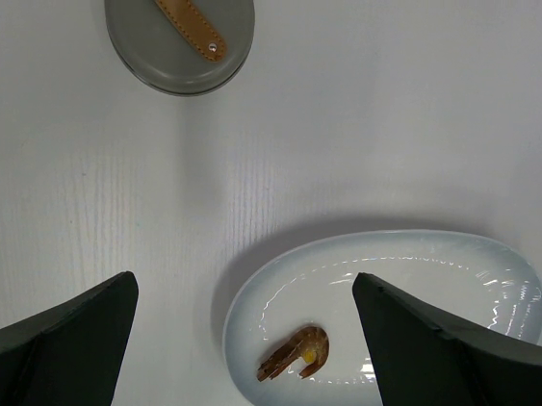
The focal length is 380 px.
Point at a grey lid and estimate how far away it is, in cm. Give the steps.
Pixel: (179, 42)
Endpoints: (115, 48), (250, 48)
Span in pixels = 250 − 115 = 135 px
Physical span ≈ 9.8 cm
Distance = focal length × physical span / span in pixels = 380 × 9.8 / 135 = 27.6 cm
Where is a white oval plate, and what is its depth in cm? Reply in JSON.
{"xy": [425, 251], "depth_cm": 34.7}
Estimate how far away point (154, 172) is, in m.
0.30
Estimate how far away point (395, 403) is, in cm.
11.1
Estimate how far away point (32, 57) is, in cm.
26.8
